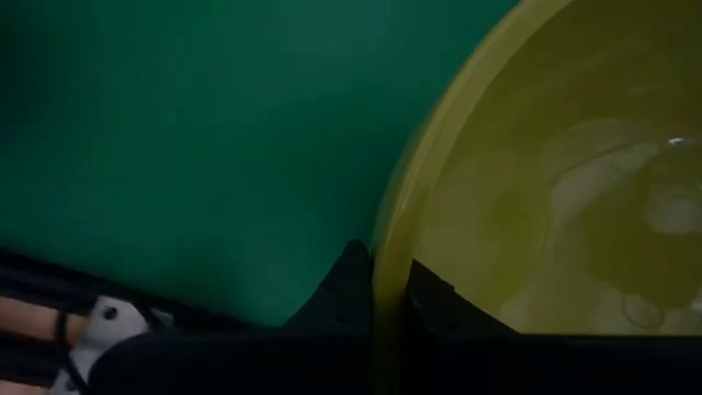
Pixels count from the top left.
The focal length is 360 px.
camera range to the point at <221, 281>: 11.2 inches
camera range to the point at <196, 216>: 10.6 inches
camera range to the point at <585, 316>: 5.8 inches
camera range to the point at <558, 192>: 5.5 inches
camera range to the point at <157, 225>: 10.3 inches
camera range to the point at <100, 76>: 9.2 inches
